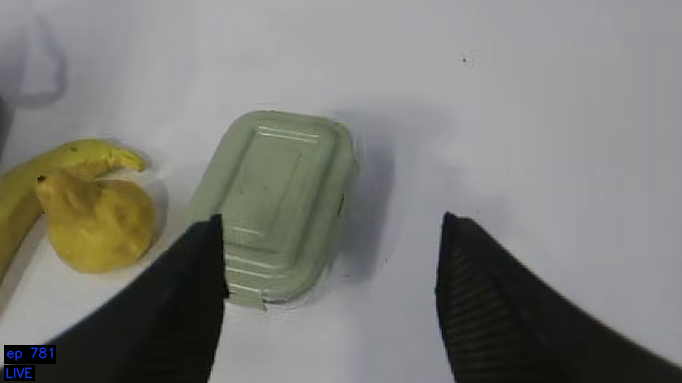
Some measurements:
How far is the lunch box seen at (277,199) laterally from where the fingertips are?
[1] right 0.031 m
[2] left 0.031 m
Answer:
[2]
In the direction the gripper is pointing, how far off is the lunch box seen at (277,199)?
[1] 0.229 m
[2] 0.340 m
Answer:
[1]
